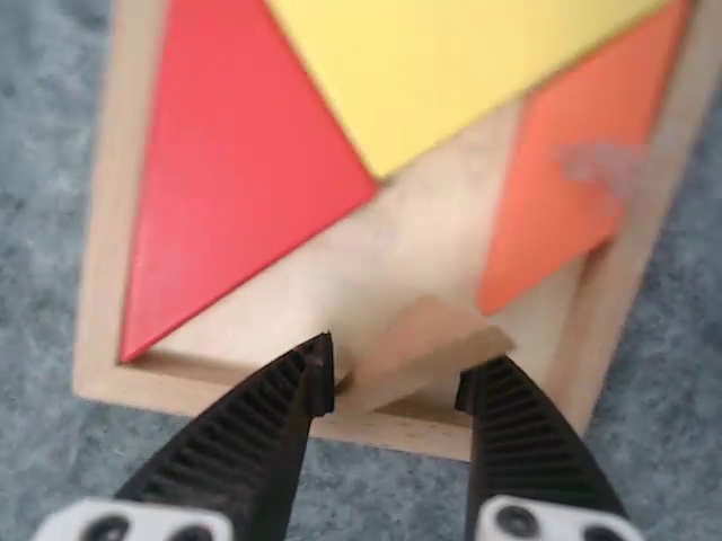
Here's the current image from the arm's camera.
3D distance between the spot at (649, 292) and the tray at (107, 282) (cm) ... 12.6
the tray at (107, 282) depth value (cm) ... 11.4
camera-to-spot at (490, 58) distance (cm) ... 10.3
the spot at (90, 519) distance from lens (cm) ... 6.9
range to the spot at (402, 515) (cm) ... 13.8
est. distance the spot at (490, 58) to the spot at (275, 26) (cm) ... 4.3
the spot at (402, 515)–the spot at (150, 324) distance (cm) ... 8.3
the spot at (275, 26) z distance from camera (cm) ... 10.1
